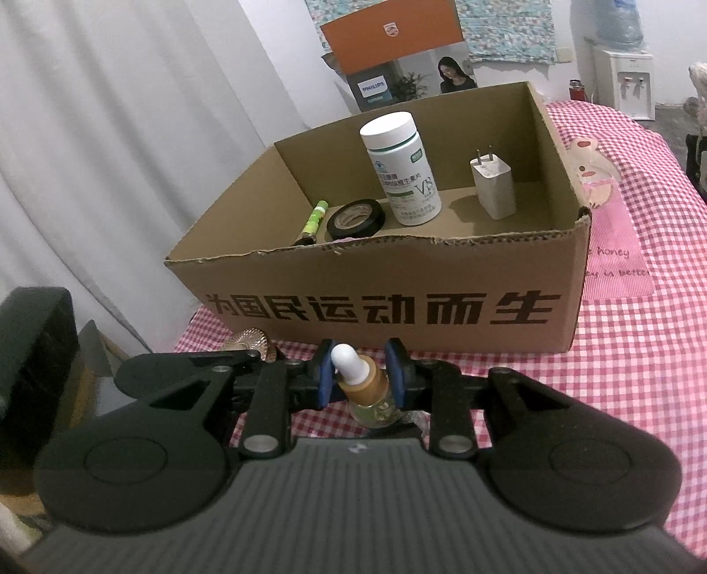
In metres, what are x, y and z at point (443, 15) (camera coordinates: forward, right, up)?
(0.768, 0.264, 0.818)

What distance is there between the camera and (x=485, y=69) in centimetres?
135.8

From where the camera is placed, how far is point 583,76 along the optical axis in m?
1.113

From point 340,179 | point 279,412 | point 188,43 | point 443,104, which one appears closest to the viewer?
point 279,412

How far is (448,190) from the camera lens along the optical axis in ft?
1.220

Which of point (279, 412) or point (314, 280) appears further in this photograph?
point (314, 280)

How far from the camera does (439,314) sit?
19.2cm

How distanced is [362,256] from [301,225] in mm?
288

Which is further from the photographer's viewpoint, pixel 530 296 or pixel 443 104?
pixel 443 104

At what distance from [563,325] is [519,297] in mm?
41

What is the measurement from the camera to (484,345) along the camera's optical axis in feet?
0.677

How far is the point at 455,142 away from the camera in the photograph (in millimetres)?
328

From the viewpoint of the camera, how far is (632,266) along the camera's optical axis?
20.0 cm

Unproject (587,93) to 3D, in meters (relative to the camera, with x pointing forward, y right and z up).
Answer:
(1.154, 1.149, 0.908)

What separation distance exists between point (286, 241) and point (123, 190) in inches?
38.82

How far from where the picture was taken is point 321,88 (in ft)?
4.978

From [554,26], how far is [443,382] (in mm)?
1809

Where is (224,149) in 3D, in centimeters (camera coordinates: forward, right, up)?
(131.1, -61.8, 55.9)

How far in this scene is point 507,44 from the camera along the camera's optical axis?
1201 mm

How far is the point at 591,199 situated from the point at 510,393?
0.302m

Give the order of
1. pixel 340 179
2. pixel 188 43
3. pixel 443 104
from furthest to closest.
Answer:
pixel 188 43, pixel 340 179, pixel 443 104

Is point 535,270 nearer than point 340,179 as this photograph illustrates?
Yes

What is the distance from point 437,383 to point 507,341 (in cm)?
13.5
